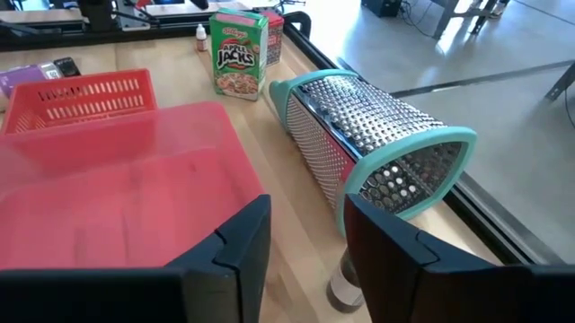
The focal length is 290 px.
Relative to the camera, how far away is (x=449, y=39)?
3.036 m

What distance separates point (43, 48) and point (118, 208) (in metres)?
0.415

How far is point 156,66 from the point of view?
1.689 ft

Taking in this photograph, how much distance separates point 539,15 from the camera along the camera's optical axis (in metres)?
3.807

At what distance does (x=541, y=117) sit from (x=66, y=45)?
284.6cm

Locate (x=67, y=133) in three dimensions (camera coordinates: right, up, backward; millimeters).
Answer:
(-226, 27, -301)

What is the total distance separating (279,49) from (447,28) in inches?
136.87

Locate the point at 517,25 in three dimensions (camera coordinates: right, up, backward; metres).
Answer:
(2.810, 1.627, -3.507)

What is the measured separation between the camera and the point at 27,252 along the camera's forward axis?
27.0 cm

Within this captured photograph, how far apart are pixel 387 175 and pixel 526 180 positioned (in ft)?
6.076

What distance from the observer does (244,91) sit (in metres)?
0.461

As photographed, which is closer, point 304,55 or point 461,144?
point 461,144

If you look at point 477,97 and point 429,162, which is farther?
point 477,97

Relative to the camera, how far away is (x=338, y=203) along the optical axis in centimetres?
27.2

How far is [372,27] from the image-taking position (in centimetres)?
303.3

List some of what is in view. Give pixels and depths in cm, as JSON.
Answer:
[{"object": "grater", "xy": [368, 139], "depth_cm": 26.2}]

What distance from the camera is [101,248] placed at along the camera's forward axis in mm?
280

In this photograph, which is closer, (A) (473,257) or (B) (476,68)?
(A) (473,257)
